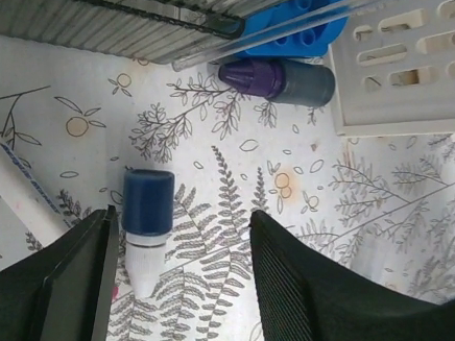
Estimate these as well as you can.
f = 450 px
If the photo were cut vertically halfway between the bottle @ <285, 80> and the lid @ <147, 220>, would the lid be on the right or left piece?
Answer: left
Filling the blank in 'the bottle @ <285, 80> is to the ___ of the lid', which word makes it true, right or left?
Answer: right
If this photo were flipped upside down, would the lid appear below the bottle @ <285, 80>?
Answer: no
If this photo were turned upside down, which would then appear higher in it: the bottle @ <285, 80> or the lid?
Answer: the lid
